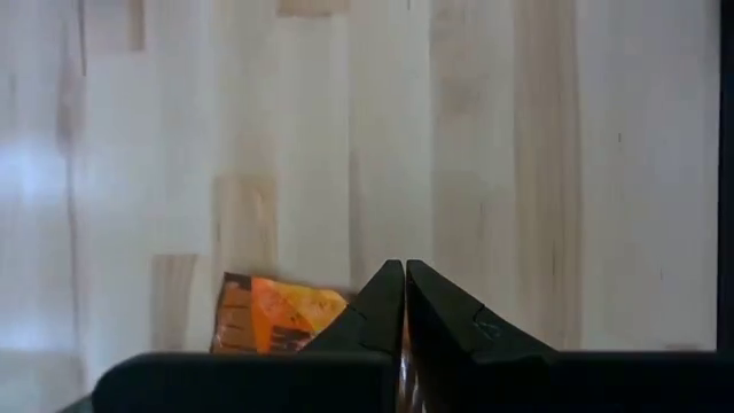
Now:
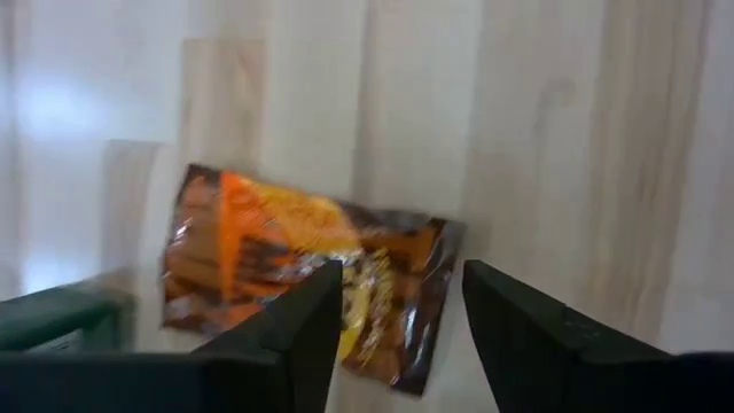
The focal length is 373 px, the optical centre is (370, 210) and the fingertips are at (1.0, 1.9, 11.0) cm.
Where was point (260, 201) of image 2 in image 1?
[283, 298]
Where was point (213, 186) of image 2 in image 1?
[245, 289]
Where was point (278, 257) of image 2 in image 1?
[301, 340]
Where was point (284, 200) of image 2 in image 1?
[301, 295]
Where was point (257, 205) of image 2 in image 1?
[280, 301]
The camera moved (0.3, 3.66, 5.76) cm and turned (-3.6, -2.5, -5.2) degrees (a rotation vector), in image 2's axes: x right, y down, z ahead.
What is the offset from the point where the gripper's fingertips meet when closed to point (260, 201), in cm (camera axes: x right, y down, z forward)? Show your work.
Same point in image 1: (283, 298)
Lens distortion: small
Without the rotation = (283, 298) rotated by (3.6, 2.5, 5.2) degrees = (295, 266)
Disparity in y = 266 − 201 = 65 px
Pixels from centre = 266 − 210 = 56 px
Depth = (focal length × move down − pixels from centre × move ahead) / disparity = (373 × 3.66 − 56 × 5.76) / 65 = (1365.18 − 322.56) / 65 = 1042.62 / 65 = 16.0 cm
Right of the camera = (x − centre x) × depth / focal length = (260 − 370) × 16.0 / 373 = -4.7 cm
Down from the camera = (y − centre y) × depth / focal length = (201 − 210) × 16.0 / 373 = -0.4 cm
From the fingertips = (right, down, depth) − fingertips = (-4.7, -0.4, 16.0) − (1.0, 1.9, 11.0) = (-5.7, -2.3, 5.0) cm
Between the fingers? no
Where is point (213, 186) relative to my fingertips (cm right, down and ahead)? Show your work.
Same point in image 1: (245, 289)
Lens distortion: small
Without the rotation = (245, 289) rotated by (3.6, 2.5, 5.2) degrees = (259, 253)
Disparity in y = 253 − 186 = 67 px
Pixels from centre = 253 − 210 = 43 px
Depth = (focal length × move down − pixels from centre × move ahead) / disparity = (373 × 3.66 − 43 × 5.76) / 67 = (1365.18 − 247.68) / 67 = 1117.5 / 67 = 16.7 cm
Right of the camera = (x − centre x) × depth / focal length = (213 − 370) × 16.7 / 373 = -7.0 cm
Down from the camera = (y − centre y) × depth / focal length = (186 − 210) × 16.7 / 373 = -1.1 cm
From the fingertips = (right, down, depth) − fingertips = (-7.0, -1.1, 16.7) − (1.0, 1.9, 11.0) = (-8.0, -3.0, 5.7) cm
Between the fingers? no
